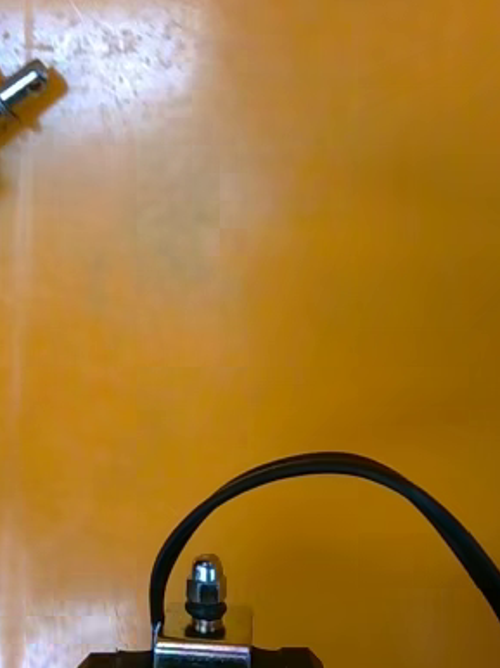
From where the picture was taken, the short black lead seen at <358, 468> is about 135 mm away.
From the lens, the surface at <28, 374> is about 135 mm away.
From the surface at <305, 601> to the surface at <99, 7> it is 124 mm.
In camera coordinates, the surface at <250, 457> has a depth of 137 mm.
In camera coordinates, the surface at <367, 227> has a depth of 129 mm.
